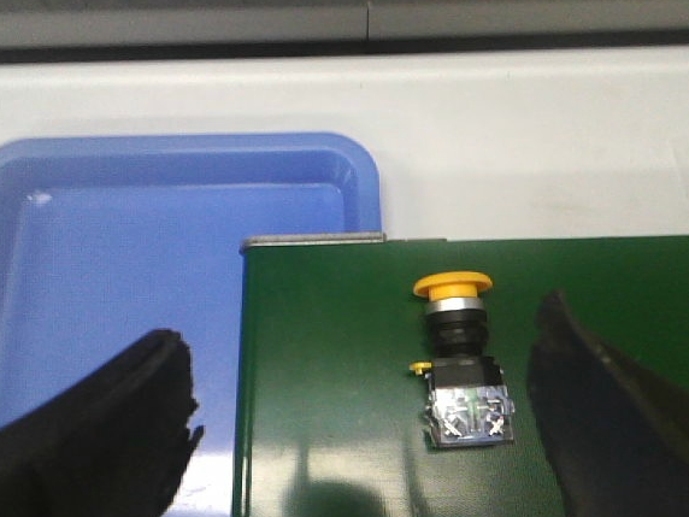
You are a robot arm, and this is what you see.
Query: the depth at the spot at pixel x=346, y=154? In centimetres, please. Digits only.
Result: 35.6
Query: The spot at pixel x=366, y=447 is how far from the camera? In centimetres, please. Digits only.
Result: 27.3
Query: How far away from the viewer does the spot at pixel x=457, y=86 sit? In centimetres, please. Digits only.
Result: 41.4
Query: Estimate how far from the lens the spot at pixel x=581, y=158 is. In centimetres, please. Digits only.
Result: 39.3
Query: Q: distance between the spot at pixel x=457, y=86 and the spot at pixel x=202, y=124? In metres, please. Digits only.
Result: 0.179
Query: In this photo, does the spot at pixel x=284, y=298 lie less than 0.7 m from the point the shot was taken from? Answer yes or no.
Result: Yes
